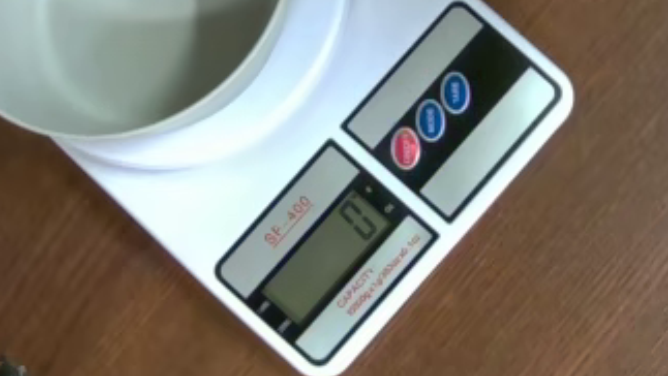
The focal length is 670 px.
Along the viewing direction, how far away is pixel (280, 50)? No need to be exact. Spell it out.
two hundred forty-five millimetres

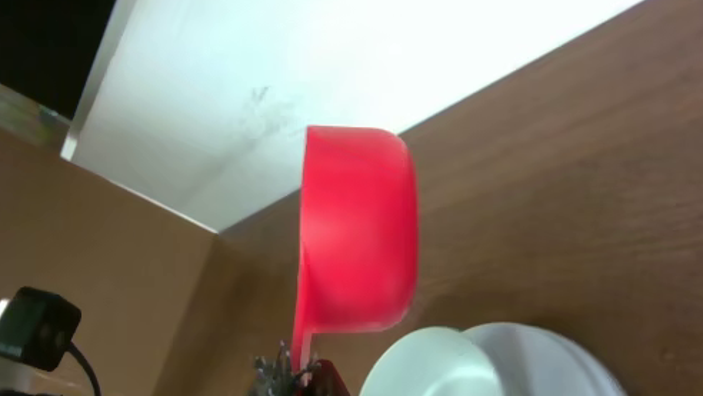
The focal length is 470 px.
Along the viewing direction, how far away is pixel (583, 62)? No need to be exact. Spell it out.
four hundred forty-eight millimetres

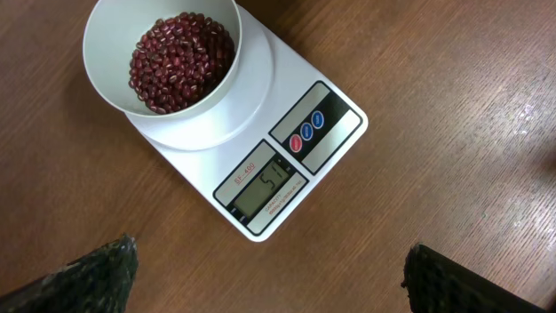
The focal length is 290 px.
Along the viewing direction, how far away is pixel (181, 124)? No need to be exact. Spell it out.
two hundred forty-one millimetres

